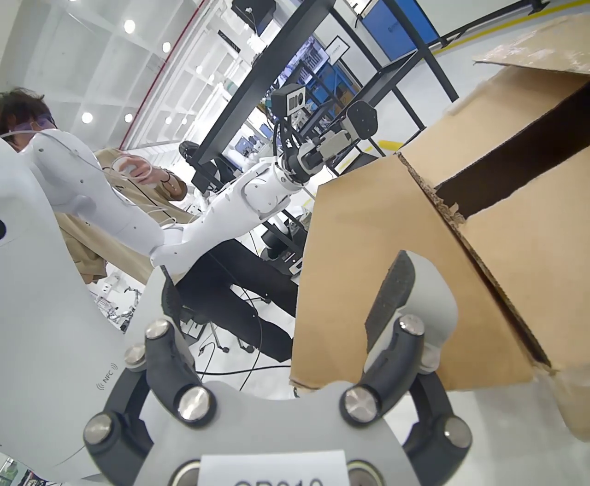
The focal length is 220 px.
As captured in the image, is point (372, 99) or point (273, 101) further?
point (372, 99)

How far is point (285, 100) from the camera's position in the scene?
1.140 ft

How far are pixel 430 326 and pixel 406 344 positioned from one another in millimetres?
15

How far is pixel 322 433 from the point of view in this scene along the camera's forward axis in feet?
0.19

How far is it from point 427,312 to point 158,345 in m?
0.09

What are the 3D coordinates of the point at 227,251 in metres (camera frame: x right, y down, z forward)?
(-0.256, 0.037, 0.974)

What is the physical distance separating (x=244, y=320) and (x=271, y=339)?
18.6 centimetres

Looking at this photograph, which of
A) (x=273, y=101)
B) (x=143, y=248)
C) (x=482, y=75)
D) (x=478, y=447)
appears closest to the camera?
(x=478, y=447)

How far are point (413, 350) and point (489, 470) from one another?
0.804 ft

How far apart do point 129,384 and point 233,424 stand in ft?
0.13

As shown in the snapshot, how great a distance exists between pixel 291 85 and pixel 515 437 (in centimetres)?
52.0

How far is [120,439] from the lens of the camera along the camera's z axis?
0.06 meters

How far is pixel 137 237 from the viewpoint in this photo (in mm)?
559

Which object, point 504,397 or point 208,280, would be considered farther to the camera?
point 208,280

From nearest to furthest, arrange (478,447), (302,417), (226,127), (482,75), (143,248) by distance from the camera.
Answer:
1. (302,417)
2. (478,447)
3. (143,248)
4. (226,127)
5. (482,75)

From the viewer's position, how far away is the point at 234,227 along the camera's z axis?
0.56 meters

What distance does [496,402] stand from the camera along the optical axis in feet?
0.65

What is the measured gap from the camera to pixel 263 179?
470mm

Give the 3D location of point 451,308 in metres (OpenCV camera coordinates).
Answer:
(0.057, 0.023, 0.075)

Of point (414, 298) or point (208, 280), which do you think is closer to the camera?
point (414, 298)

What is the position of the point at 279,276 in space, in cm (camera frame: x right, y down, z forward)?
(-3.8, 16.8, 109.6)

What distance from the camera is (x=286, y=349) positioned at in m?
1.11

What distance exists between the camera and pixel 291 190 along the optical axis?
0.46 m
